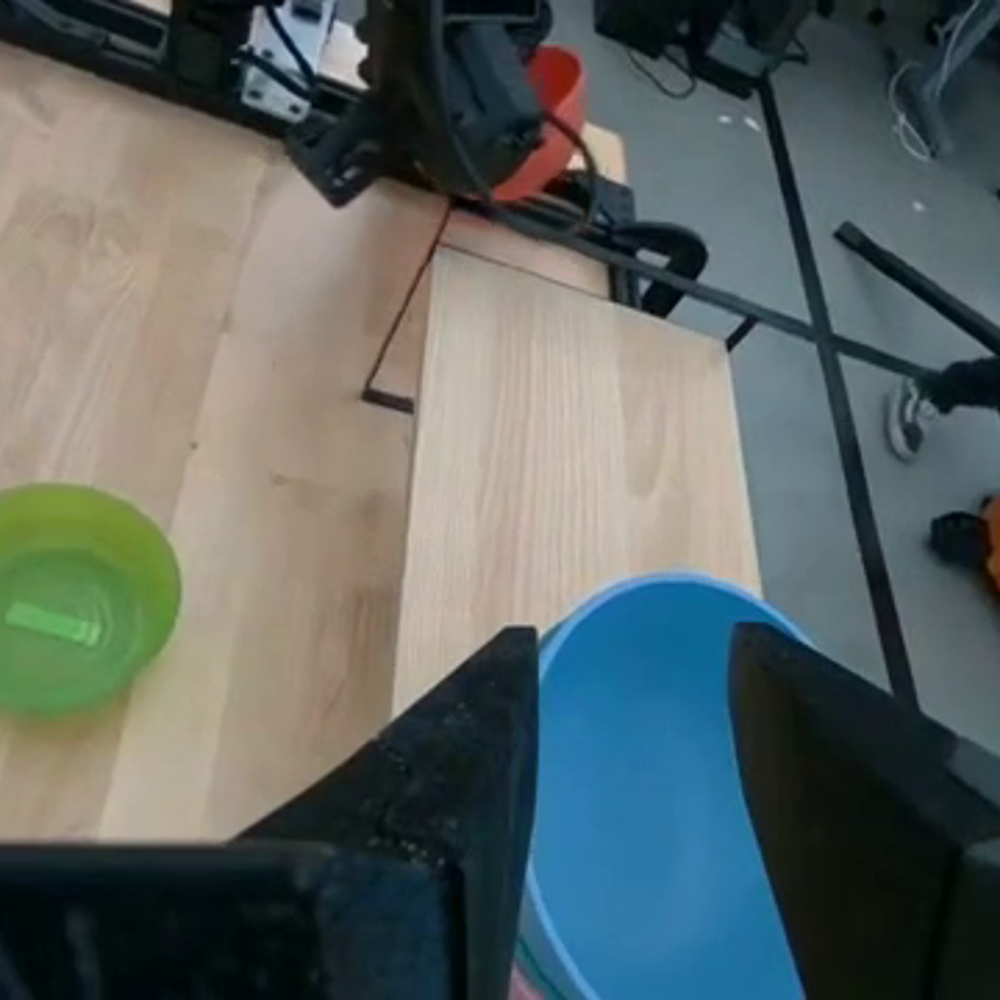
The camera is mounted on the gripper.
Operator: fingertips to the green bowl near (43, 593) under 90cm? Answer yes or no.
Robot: Yes
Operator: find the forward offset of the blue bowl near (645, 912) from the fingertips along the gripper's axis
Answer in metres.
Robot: 0.152
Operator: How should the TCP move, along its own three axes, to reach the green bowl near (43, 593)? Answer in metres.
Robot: 0.268 to the left, 0.148 down, 0.325 forward
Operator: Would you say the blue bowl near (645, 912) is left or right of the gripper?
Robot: right
